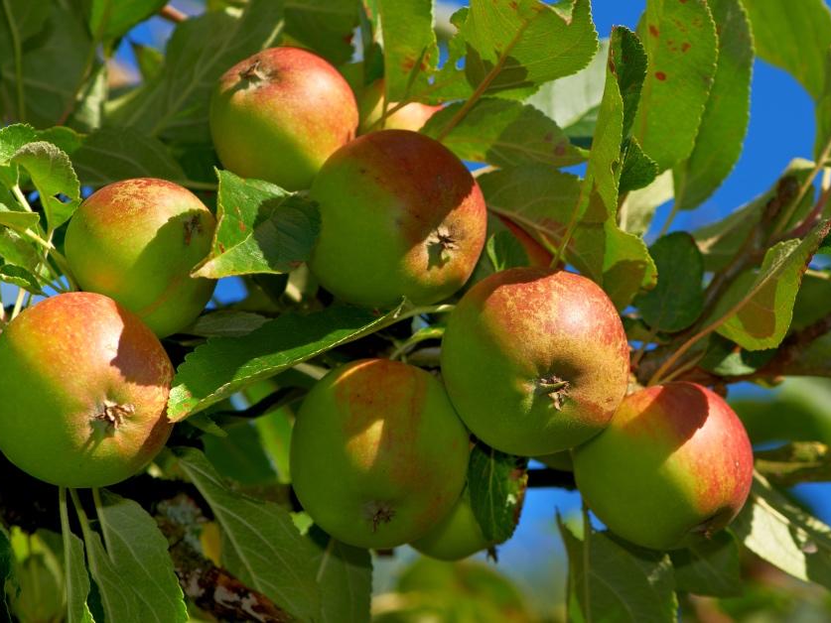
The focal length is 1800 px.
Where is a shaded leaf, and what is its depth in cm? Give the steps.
Location: (264, 353)
Endpoints: (172, 391), (400, 310)
Apparent span = √((400 − 172)² + (391 − 310)²) = 242 px
Physical span ≈ 8.4 cm
Distance from the camera = focal length × physical span ÷ apparent span = 1800 × 8.4 ÷ 242 = 62.5 cm
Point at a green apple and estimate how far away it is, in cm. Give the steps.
Location: (77, 392)
Endpoints: (56, 297), (101, 485)
Apparent span = √((101 − 56)² + (485 − 297)²) = 193 px
Physical span ≈ 6.6 cm
Distance from the camera = focal length × physical span ÷ apparent span = 1800 × 6.6 ÷ 193 = 61.6 cm
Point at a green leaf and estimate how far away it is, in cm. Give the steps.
Location: (603, 182)
Endpoints: (618, 308), (620, 27)
Apparent span = √((620 − 618)² + (308 − 27)²) = 281 px
Physical span ≈ 10.5 cm
Distance from the camera = focal length × physical span ÷ apparent span = 1800 × 10.5 ÷ 281 = 67.3 cm
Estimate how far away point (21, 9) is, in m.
0.868
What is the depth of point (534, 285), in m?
0.644
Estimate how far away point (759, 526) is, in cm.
79.7
